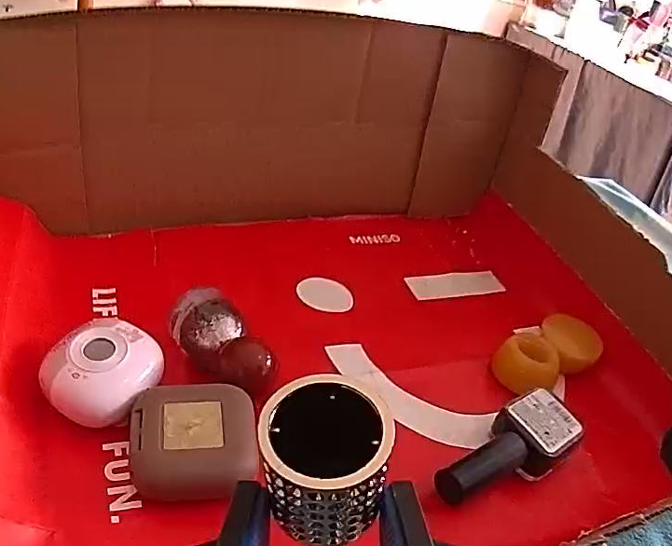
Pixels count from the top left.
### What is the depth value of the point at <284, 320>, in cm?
Seen from the camera, the point at <284, 320> lies at a depth of 29.3 cm.

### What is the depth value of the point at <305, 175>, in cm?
Seen from the camera, the point at <305, 175> lies at a depth of 36.0 cm.

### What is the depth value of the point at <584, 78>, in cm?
Seen from the camera, the point at <584, 78> lies at a depth of 132.3 cm.

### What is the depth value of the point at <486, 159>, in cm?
Seen from the camera, the point at <486, 159> lies at a depth of 39.8 cm.

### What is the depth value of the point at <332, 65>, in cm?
Seen from the camera, the point at <332, 65> lies at a depth of 32.1 cm.

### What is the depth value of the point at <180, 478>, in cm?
Seen from the camera, the point at <180, 478> lies at a depth of 18.9 cm.

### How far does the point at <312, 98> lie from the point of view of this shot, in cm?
The depth of the point at <312, 98> is 33.0 cm.

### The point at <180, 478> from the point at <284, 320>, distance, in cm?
The segment joining the point at <180, 478> and the point at <284, 320> has a length of 11.8 cm.

